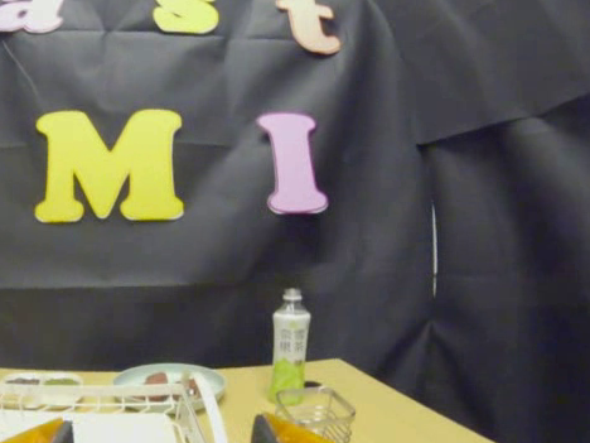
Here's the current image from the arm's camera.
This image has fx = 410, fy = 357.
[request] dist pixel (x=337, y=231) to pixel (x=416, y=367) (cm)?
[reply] Roughly 51 cm
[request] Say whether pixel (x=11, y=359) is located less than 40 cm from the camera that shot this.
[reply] No
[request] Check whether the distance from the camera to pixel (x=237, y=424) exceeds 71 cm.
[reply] No
